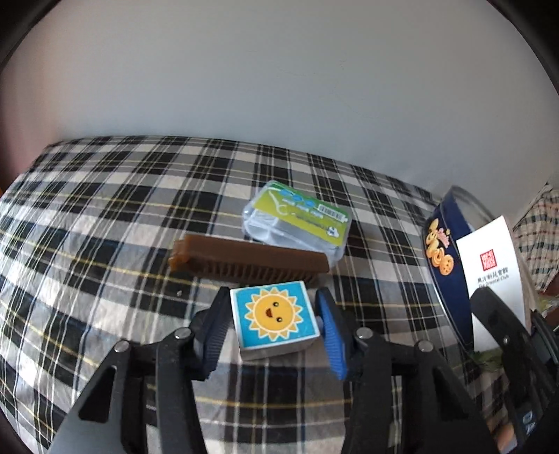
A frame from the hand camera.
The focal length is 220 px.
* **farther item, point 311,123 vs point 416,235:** Point 311,123.
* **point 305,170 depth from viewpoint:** 253mm.
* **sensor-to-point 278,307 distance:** 97mm.
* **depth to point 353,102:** 231mm.
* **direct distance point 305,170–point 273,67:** 144mm.
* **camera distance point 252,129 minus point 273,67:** 63mm.
